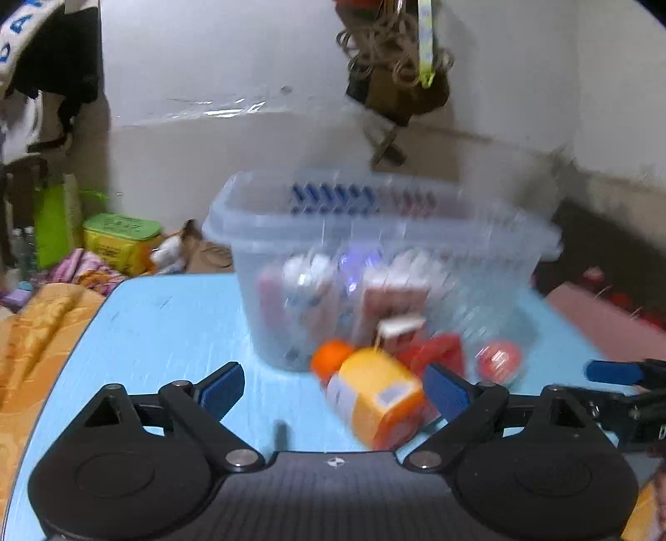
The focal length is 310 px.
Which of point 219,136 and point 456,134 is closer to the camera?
point 219,136

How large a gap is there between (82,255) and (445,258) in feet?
3.103

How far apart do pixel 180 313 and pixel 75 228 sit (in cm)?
83.4

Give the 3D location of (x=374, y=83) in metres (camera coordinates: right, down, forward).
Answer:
(0.101, -0.513, 0.622)

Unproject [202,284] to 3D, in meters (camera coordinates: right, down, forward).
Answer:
(-0.152, -0.012, 0.340)

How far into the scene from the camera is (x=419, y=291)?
207mm

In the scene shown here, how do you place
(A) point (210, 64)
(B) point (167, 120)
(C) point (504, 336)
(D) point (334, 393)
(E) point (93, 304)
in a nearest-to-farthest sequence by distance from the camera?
(D) point (334, 393) → (C) point (504, 336) → (E) point (93, 304) → (A) point (210, 64) → (B) point (167, 120)

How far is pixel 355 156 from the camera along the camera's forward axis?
915 millimetres

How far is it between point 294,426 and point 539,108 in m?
1.331

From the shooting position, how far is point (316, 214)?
31.9 cm

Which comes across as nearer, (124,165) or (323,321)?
(323,321)

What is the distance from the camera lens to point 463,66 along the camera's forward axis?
77.0 cm

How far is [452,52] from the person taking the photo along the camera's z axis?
2.436 ft

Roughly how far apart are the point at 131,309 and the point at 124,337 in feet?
0.164

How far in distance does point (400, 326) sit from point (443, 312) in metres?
0.044

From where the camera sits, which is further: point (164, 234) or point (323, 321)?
point (164, 234)

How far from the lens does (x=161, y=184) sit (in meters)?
0.865

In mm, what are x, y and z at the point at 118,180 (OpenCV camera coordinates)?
(-738, -393, 821)

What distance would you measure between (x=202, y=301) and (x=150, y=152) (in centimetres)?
82.2

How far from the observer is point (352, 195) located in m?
0.328

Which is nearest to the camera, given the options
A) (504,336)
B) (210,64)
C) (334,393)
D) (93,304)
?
(334,393)

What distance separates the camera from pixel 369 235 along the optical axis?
162 mm

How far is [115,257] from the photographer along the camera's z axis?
78.9 centimetres
